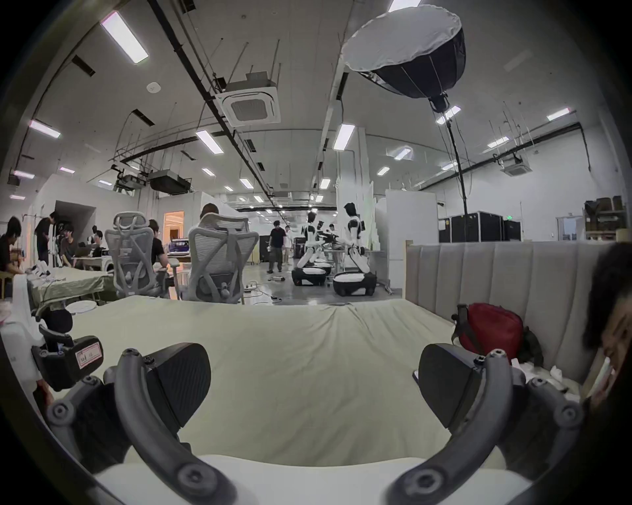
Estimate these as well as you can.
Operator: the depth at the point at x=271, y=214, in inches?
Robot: 303.2in
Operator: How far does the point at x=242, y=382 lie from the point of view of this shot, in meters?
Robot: 0.381m
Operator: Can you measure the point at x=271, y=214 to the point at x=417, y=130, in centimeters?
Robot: 661.1cm
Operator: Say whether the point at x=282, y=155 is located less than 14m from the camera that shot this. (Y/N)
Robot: Y
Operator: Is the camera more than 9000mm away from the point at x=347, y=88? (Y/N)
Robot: N
